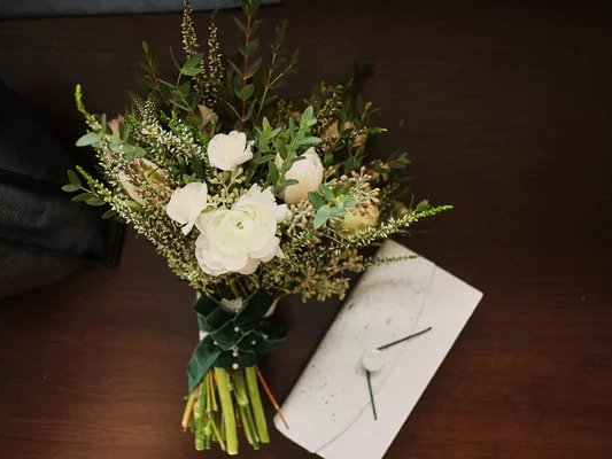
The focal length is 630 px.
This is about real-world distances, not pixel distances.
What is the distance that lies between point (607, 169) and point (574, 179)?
6 cm

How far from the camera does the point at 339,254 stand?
2.46 feet

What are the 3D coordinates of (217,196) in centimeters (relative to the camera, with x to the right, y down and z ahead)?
(-9, -3, 61)

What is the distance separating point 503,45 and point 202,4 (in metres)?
0.50

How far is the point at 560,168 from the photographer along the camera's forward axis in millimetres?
1001

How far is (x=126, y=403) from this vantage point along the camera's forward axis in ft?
3.23

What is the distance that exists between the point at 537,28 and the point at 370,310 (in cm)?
53

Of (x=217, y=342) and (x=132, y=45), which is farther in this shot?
(x=132, y=45)

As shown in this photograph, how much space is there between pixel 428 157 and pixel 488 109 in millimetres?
125

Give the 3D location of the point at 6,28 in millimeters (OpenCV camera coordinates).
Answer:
(-509, -343, 1064)

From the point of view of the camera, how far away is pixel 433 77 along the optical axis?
1.02m

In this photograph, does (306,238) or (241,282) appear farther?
(241,282)

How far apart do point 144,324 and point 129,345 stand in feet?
0.14

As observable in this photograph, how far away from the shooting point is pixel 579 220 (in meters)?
0.99

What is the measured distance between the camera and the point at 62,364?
1.00 metres

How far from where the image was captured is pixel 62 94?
1.05 metres

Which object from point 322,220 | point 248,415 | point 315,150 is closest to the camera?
point 322,220

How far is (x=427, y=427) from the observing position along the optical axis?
959mm

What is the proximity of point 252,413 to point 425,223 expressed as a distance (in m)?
0.39

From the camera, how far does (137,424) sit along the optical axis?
982mm

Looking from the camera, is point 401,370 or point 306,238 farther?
point 401,370

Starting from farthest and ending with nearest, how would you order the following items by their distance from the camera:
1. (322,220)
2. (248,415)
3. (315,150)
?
1. (248,415)
2. (315,150)
3. (322,220)

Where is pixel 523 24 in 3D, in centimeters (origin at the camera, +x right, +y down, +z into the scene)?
(35, -33, 102)
